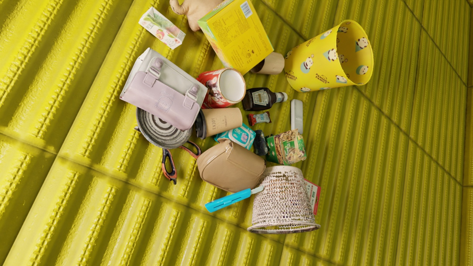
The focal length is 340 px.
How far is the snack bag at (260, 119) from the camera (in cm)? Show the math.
Edge pixels: (248, 120), (269, 116)
Physical size across the view ≈ 7.7 cm
Apparent size = sqrt((269 - 248)^2 + (120 - 116)^2) = 21 px
Depth = focal length * physical size / apparent size = 340 * 7.7 / 21 = 124.7 cm
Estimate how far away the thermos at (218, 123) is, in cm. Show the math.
Edge pixels: (195, 125), (242, 117)
Physical size across the view ≈ 14.1 cm
Apparent size = sqrt((242 - 195)^2 + (125 - 117)^2) = 48 px
Depth = focal length * physical size / apparent size = 340 * 14.1 / 48 = 99.9 cm
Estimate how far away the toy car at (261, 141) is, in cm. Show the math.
Edge pixels: (257, 129), (262, 156)
Physical size across the view ≈ 9.2 cm
Apparent size = sqrt((262 - 257)^2 + (156 - 129)^2) = 27 px
Depth = focal length * physical size / apparent size = 340 * 9.2 / 27 = 115.9 cm
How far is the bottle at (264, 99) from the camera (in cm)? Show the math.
Edge pixels: (243, 99), (287, 99)
Physical size across the view ≈ 15.6 cm
Apparent size = 287 - 243 = 44 px
Depth = focal length * physical size / apparent size = 340 * 15.6 / 44 = 120.5 cm
